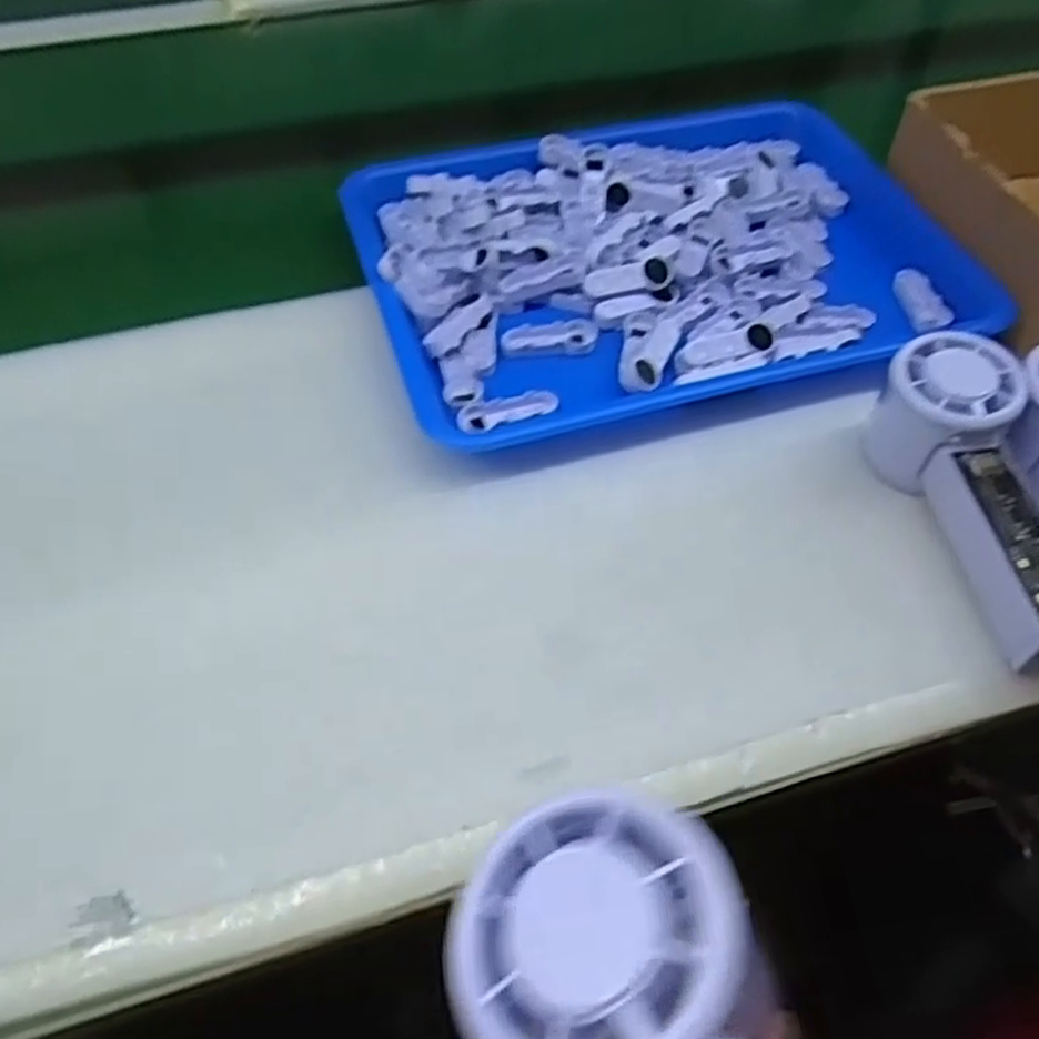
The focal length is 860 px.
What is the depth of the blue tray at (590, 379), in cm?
51.3
